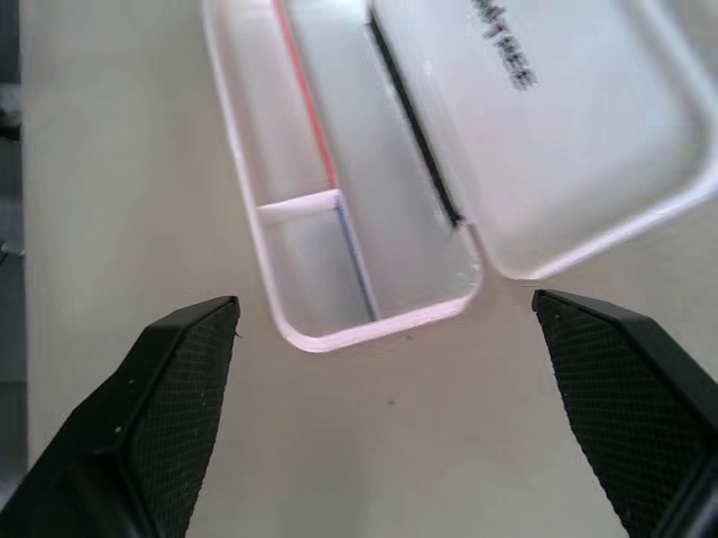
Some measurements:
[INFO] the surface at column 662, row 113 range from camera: 13.3 cm
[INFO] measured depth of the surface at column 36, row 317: 18.2 cm
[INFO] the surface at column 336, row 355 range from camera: 17.4 cm
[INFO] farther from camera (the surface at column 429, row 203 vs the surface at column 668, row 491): the surface at column 429, row 203
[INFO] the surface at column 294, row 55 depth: 22.8 cm
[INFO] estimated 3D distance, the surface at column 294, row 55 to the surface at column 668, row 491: 23.1 cm
